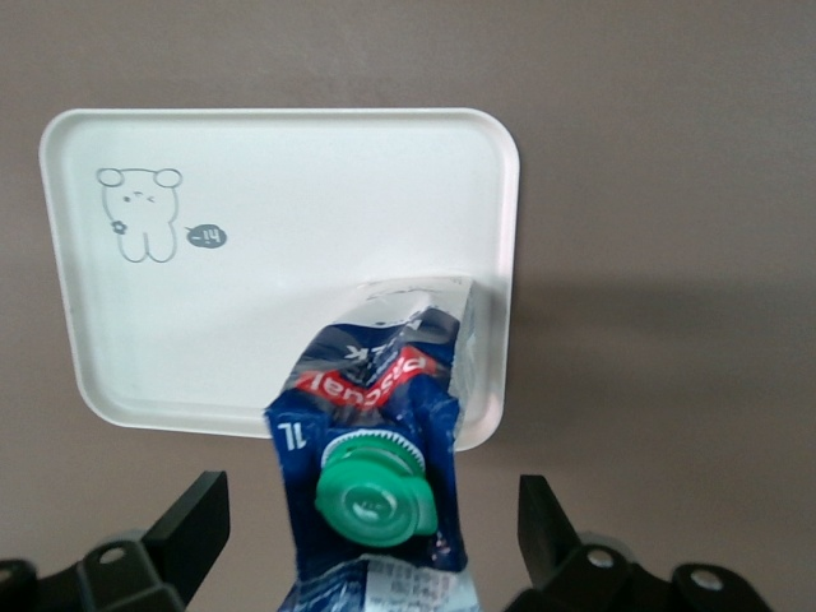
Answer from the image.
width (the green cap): 1.3 inches
